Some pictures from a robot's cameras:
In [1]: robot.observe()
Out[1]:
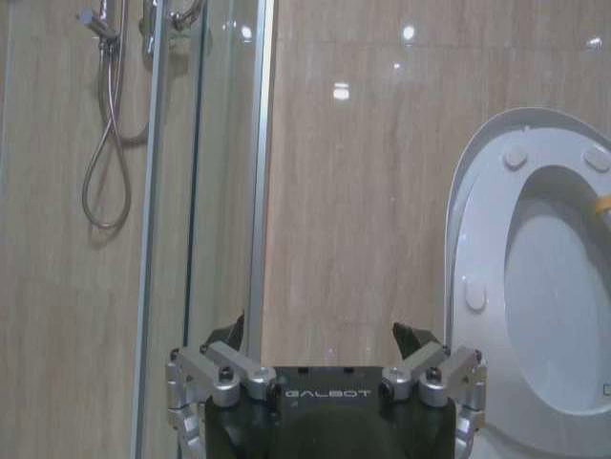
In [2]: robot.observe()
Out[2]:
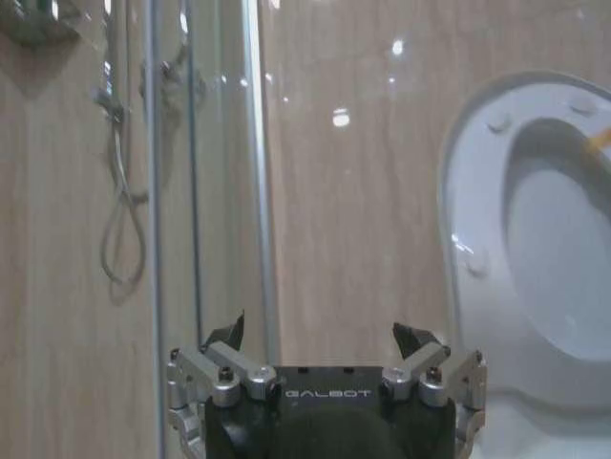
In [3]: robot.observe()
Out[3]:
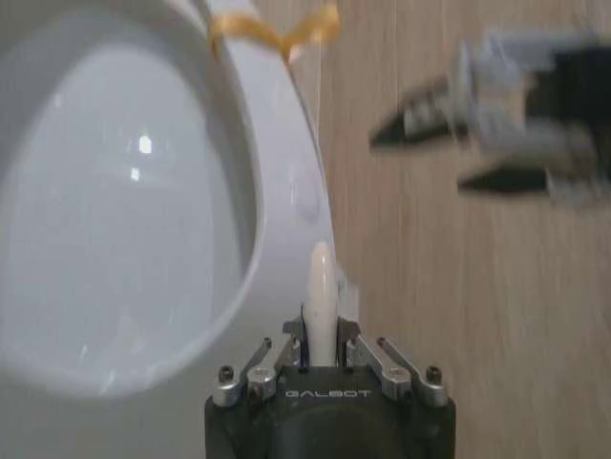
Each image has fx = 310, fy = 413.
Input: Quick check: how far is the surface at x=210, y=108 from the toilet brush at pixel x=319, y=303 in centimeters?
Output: 24.5 centimeters.
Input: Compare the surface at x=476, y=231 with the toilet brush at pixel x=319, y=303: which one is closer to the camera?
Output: The toilet brush at pixel x=319, y=303.
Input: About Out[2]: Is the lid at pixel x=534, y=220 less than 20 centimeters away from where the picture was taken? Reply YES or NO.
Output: NO.
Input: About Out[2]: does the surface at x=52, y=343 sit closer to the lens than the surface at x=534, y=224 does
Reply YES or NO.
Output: NO.
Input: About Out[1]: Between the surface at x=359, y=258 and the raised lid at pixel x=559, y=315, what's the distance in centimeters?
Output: 43.6 centimeters.
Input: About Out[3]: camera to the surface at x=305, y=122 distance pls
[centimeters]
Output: 34.5 centimeters.
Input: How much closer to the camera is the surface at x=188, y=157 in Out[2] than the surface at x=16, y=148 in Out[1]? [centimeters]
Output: 42.7 centimeters.
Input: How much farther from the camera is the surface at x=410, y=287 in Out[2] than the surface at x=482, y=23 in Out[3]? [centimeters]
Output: 27.6 centimeters.
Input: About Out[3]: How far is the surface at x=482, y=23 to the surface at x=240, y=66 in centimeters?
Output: 48.0 centimeters.
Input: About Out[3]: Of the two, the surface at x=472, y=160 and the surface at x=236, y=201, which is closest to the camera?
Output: The surface at x=236, y=201.
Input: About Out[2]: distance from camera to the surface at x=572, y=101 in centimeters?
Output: 53.5 centimeters.
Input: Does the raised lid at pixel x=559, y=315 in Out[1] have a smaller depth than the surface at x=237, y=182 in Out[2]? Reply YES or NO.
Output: YES.
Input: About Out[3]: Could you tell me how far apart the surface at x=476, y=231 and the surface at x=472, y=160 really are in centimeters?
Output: 9.9 centimeters.
